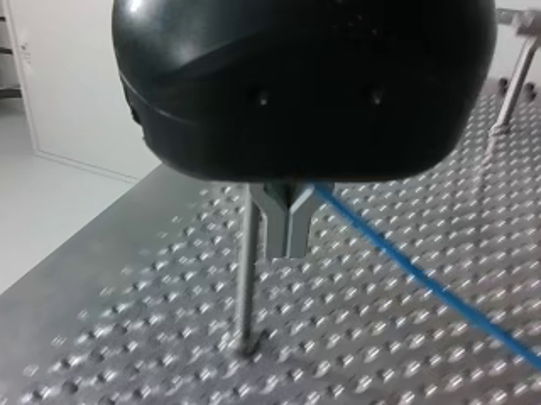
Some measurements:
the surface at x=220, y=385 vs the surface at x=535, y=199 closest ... the surface at x=220, y=385
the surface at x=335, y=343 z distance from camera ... 27.2 centimetres
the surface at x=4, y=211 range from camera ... 141.1 centimetres
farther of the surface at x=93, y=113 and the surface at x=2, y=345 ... the surface at x=93, y=113
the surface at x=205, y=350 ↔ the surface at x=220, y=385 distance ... 2.3 centimetres
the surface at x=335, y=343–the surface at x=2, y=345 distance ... 16.9 centimetres
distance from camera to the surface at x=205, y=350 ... 25.7 centimetres
